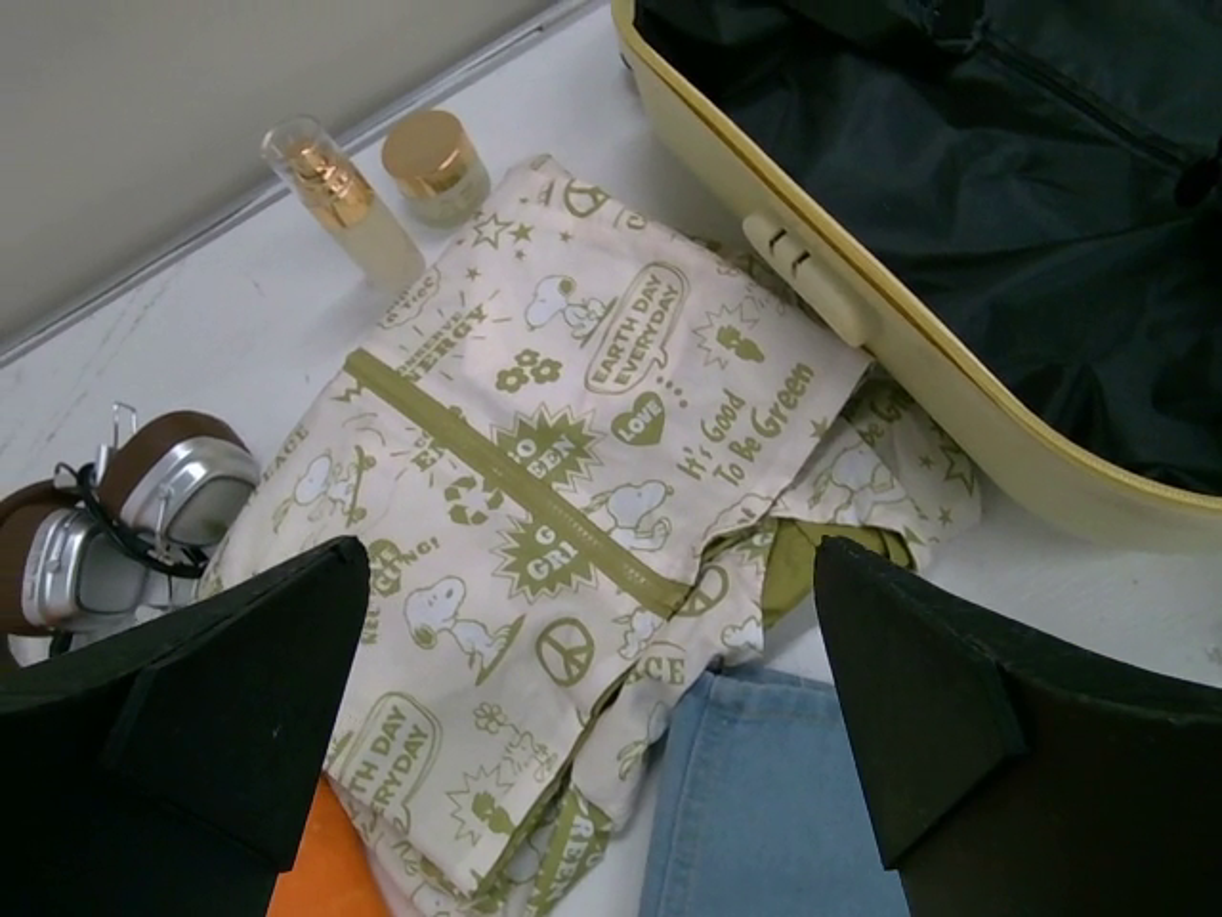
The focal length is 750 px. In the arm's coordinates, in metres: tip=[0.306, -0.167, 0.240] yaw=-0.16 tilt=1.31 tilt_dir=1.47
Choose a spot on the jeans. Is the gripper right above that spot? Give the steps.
Jeans: pixel (760, 822)
Spot straight below the gripper: (703, 677)
Offset right in the picture ≈ 0.017 m
Offset up in the picture ≈ -0.056 m
Picture right, in the arm's axes = (cos(yaw), sin(yaw)) = (cos(-0.16), sin(-0.16)) = (0.987, -0.159)
Picture up, in the arm's axes = (-sin(yaw), cos(yaw)) = (0.159, 0.987)
Move = offset right × picture right + offset up × picture up = 0.017 × (0.987, -0.159) + (-0.056) × (0.159, 0.987) = (0.008, -0.058) m
Target = tip + move = (0.306, -0.167) + (0.008, -0.058) = (0.314, -0.225) m
Distance to move = √(0.008² + (-0.058)²) = 0.059 m
Lined up (within 0.02 m)? 0.059 ≥ 0.02, so no
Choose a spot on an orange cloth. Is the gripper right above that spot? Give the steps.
Orange cloth: pixel (329, 883)
Spot straight below the gripper: (703, 677)
Offset right in the picture ≈ -0.174 m
Offset up in the picture ≈ -0.081 m
Picture right, in the arm's axes = (cos(yaw), sin(yaw)) = (cos(-0.16), sin(-0.16)) = (0.987, -0.159)
Picture up, in the arm's axes = (-sin(yaw), cos(yaw)) = (0.159, 0.987)
Move = offset right × picture right + offset up × picture up = -0.174 × (0.987, -0.159) + (-0.081) × (0.159, 0.987) = (-0.185, -0.052) m
Target = tip + move = (0.306, -0.167) + (-0.185, -0.052) = (0.121, -0.219) m
Distance to move = √((-0.185)² + (-0.052)²) = 0.192 m
Lined up (within 0.02 m)? 0.192 ≥ 0.02, so no
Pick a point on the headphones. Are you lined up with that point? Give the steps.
Headphones: pixel (142, 511)
Spot straight below the gripper: (703, 677)
Offset right in the picture ≈ -0.291 m
Offset up in the picture ≈ 0.095 m
Picture right, in the arm's axes = (cos(yaw), sin(yaw)) = (cos(-0.16), sin(-0.16)) = (0.987, -0.159)
Picture up, in the arm's axes = (-sin(yaw), cos(yaw)) = (0.159, 0.987)
Move = offset right × picture right + offset up × picture up = -0.291 × (0.987, -0.159) + 0.095 × (0.159, 0.987) = (-0.272, 0.140) m
Target = tip + move = (0.306, -0.167) + (-0.272, 0.140) = (0.034, -0.027) m
Distance to move = √((-0.272)² + 0.140²) = 0.306 m
Lined up (within 0.02 m)? 0.306 ≥ 0.02, so no
